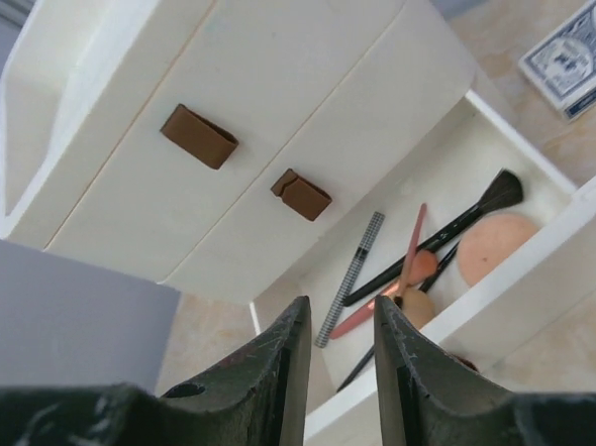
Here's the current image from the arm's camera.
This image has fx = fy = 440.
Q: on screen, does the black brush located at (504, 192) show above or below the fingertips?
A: above
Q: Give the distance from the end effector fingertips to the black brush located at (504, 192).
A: 7.5 inches
